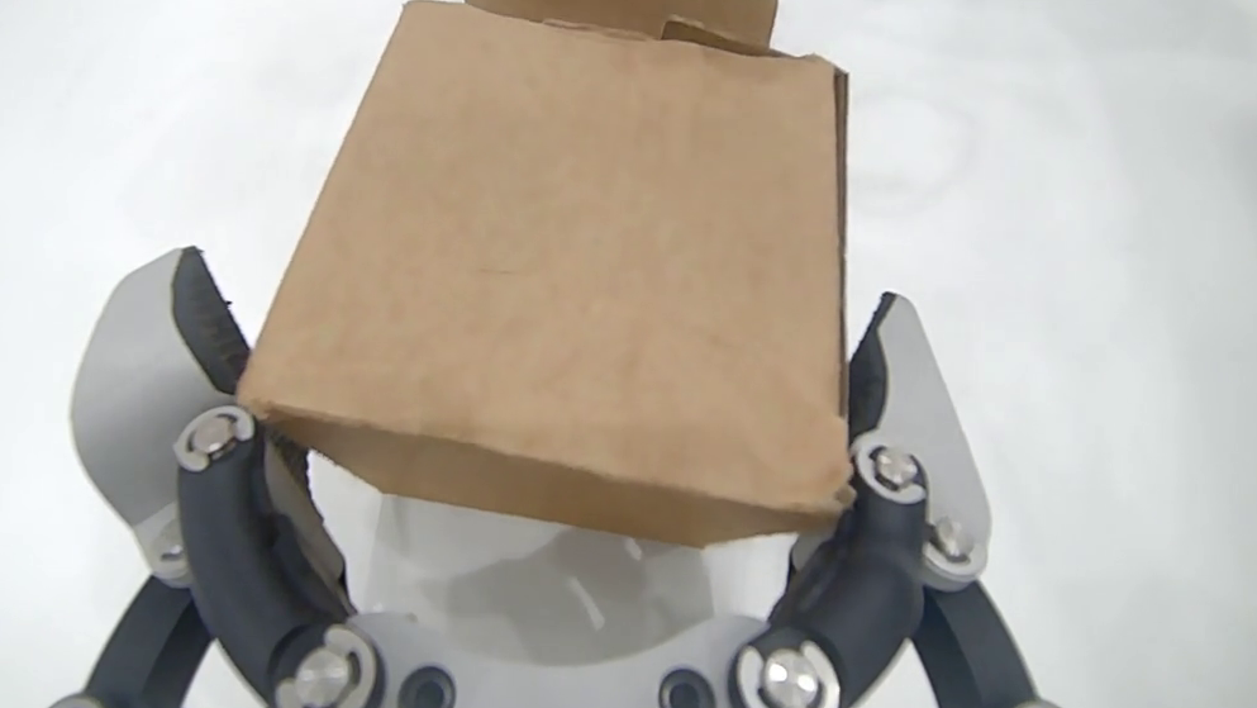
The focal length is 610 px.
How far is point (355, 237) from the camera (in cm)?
9.2
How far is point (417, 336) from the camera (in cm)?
8.4
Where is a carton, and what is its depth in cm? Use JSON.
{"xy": [563, 286], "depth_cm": 8.8}
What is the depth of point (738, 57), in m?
0.116
